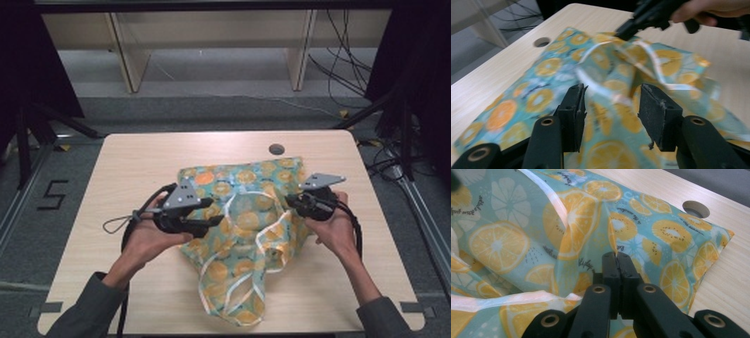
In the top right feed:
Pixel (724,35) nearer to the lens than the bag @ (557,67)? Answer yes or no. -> No
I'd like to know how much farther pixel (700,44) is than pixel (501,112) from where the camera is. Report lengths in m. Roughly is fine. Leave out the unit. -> 0.14
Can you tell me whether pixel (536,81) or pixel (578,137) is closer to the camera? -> pixel (578,137)
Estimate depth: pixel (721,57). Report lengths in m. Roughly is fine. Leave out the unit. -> 0.34
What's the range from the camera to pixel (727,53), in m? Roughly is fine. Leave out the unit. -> 0.35
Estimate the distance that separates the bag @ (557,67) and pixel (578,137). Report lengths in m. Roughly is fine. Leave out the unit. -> 0.23
